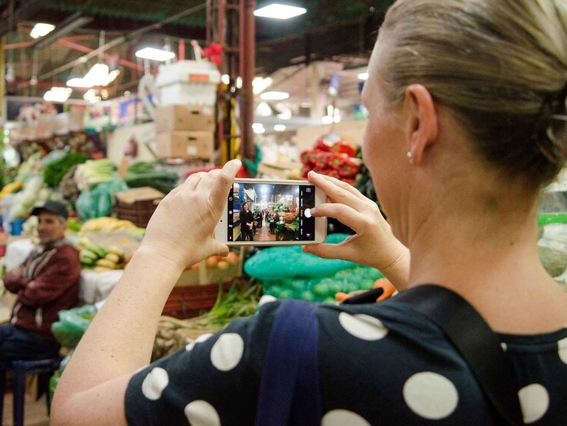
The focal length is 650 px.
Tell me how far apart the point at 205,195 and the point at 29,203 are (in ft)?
21.6

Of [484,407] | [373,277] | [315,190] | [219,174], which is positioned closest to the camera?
[484,407]

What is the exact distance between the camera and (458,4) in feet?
2.39

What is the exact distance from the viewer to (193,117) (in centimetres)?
533

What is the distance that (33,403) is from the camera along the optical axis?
5.33 metres

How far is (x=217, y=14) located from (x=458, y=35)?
5.69 meters

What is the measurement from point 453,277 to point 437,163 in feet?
0.44

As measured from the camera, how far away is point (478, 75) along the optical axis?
70 centimetres

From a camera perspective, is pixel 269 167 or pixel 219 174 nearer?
pixel 219 174

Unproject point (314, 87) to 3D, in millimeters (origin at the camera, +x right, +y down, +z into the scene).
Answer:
(626, -2534, 13118)

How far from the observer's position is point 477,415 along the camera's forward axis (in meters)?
0.68

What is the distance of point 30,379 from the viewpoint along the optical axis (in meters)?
5.14

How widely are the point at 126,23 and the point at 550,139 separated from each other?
11.9 meters

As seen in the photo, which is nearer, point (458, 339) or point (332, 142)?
point (458, 339)

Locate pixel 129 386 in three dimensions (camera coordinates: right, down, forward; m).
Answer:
(-0.18, 0.20, 0.75)

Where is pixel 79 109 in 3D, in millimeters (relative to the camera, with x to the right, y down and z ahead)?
(-2545, -1287, 8111)

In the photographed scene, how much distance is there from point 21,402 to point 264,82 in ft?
37.4

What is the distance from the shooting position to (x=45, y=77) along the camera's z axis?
61.0ft

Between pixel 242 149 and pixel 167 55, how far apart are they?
4.37 metres

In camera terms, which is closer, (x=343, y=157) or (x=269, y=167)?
(x=343, y=157)

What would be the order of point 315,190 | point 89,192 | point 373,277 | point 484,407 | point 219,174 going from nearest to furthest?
point 484,407 → point 219,174 → point 315,190 → point 373,277 → point 89,192

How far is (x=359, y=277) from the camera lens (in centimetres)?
315

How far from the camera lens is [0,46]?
12893 mm
